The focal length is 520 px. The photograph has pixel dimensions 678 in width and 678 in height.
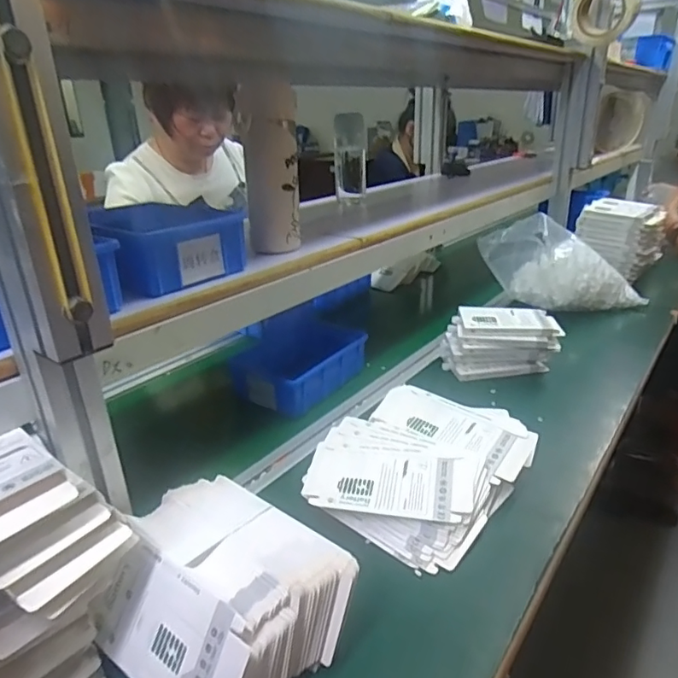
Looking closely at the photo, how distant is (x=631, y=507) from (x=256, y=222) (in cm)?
134.8

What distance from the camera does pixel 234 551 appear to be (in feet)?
1.31

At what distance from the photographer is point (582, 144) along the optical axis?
1158 mm

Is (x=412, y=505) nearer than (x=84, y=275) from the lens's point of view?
No

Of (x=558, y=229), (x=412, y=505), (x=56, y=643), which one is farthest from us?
(x=558, y=229)

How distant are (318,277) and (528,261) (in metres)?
0.57

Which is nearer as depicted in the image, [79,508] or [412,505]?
[79,508]

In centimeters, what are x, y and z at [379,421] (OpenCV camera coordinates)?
(4.8, 9.8, 61.2)

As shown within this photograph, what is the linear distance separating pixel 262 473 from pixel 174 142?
801mm

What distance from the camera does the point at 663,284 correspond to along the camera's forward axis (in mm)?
1319

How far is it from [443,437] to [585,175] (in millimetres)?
1527

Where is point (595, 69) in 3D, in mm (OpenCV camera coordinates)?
(542, -569, 1090)

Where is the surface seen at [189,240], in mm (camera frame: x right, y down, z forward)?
(-147, -97, 507)

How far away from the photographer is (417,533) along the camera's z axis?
19.72 inches

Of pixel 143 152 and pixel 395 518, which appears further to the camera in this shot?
pixel 143 152

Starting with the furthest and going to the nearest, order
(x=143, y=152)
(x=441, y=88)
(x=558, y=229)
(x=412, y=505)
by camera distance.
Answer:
(x=441, y=88) > (x=143, y=152) > (x=558, y=229) > (x=412, y=505)

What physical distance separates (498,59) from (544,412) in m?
0.84

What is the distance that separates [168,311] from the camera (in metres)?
0.48

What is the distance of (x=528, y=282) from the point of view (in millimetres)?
1024

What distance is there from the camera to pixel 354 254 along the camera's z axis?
2.209ft

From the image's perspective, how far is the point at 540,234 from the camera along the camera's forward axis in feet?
3.10

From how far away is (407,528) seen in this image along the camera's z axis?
505mm

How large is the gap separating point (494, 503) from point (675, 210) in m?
1.19
